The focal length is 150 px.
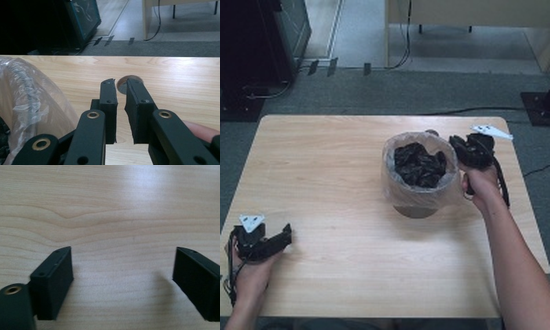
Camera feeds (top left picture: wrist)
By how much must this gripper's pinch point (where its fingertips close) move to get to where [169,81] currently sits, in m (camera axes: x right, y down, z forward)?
(0.098, -0.008, 0.155)

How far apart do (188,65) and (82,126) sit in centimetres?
28.1

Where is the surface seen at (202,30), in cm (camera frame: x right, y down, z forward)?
(90.1, -50.6, 145.4)

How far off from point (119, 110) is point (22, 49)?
1437 mm

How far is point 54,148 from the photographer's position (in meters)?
0.054

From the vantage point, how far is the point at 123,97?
26.3 centimetres

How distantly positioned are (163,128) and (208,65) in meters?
0.271

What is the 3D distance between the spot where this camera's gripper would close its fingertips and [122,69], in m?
0.207

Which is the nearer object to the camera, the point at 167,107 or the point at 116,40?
the point at 167,107

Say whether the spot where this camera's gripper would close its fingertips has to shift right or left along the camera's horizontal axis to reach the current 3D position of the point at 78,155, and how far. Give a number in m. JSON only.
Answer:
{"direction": "left", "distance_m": 0.018}

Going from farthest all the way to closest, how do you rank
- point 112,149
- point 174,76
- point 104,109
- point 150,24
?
point 150,24, point 174,76, point 112,149, point 104,109

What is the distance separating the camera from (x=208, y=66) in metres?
0.274

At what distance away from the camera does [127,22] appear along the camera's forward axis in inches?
73.90

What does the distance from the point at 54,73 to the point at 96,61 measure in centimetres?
10.5

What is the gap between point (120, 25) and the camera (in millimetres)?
1876

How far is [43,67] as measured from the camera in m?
0.380

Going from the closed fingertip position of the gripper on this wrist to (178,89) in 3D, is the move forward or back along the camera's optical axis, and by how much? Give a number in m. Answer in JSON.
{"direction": "forward", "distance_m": 0.138}

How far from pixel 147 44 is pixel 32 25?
1.078 metres

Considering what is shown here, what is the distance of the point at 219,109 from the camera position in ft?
0.701

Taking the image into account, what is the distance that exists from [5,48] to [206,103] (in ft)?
4.946

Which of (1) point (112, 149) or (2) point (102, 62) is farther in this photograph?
(2) point (102, 62)

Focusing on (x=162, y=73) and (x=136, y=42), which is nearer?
(x=162, y=73)

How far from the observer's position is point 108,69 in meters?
0.323

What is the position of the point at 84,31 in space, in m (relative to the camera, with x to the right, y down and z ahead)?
(-0.272, -0.541, 1.573)

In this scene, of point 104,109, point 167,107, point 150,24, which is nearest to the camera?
point 104,109

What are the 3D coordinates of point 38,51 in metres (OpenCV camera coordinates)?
(-0.712, -0.310, 1.468)

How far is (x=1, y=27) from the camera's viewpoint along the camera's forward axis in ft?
3.829
